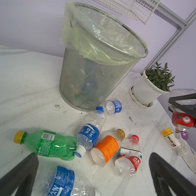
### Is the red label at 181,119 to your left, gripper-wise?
no

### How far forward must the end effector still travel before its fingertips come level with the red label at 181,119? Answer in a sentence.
The gripper's remaining advance to be level with the red label at 181,119 is 18.7 centimetres.

